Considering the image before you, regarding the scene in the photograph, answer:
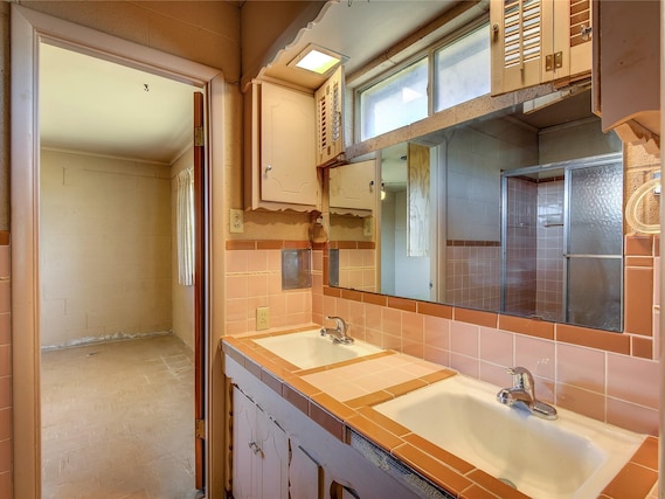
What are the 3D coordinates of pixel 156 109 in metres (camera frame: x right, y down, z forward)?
(-1.55, -1.23, 2.97)

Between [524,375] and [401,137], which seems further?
[401,137]

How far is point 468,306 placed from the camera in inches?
45.5

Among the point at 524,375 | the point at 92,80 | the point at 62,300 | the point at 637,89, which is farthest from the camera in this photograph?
the point at 62,300

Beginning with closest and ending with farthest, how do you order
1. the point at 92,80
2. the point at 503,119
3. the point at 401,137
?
1. the point at 503,119
2. the point at 401,137
3. the point at 92,80

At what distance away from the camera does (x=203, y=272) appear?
1.68m

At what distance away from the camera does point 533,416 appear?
884mm

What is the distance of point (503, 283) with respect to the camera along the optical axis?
3.69 feet

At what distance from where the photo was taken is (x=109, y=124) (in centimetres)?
330

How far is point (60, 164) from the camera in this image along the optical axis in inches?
159

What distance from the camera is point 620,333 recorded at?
843 millimetres

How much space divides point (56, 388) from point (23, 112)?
273cm

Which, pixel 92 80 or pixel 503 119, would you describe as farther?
pixel 92 80

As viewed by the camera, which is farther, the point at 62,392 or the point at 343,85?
the point at 62,392

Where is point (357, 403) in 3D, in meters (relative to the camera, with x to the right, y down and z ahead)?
(0.06, 0.41, 0.91)

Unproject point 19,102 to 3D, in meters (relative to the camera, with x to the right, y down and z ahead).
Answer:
(-1.11, -0.52, 1.18)

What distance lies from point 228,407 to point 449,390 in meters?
1.07

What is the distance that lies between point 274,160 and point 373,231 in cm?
59

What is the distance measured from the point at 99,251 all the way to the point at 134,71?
2827 mm

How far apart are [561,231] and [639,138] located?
55 cm

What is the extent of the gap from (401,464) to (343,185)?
131 centimetres

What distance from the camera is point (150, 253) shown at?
15.0 feet

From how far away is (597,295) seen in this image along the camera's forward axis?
91 cm
